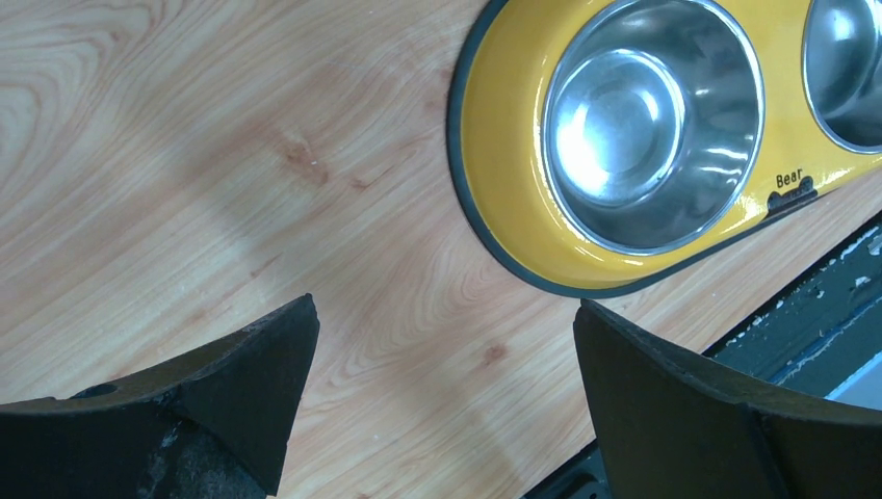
the yellow feeder at pixel (659, 119) forward separation from the gripper tips along the gripper's pointing direction (centimetres):
16.0
the yellow feeder at pixel (659, 119) lateral displacement from the jaws (centimetres; use signs: + is right):
13.2
